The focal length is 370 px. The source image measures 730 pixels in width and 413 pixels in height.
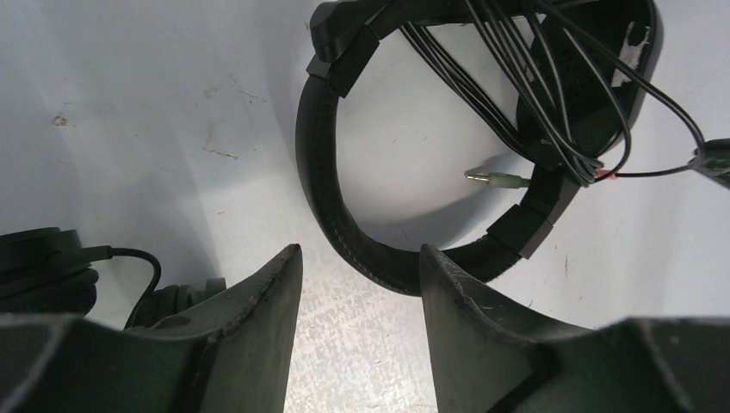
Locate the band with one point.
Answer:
(317, 155)

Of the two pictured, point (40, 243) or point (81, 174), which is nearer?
point (40, 243)

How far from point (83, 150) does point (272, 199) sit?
0.249ft

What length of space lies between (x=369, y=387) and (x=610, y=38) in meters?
0.230

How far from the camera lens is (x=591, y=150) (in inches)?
6.95

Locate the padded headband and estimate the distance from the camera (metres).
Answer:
[331, 202], 0.153 metres

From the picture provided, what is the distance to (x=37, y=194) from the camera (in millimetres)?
140

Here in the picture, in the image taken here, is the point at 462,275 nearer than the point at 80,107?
Yes

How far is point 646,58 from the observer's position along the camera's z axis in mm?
154

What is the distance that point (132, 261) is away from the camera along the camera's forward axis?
15.9cm

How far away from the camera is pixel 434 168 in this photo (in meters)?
0.213

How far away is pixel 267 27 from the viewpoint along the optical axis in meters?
0.159

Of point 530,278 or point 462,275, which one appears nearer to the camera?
point 462,275

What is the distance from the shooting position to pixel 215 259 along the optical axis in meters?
0.174

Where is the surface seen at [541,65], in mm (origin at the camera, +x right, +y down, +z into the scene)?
(75, -61, 158)

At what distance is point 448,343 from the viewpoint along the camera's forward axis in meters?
0.100

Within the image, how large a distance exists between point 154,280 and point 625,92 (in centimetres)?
21.5

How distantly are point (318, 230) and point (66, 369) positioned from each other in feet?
0.516

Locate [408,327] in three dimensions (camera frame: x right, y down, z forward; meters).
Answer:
(0.026, 0.076, 0.234)
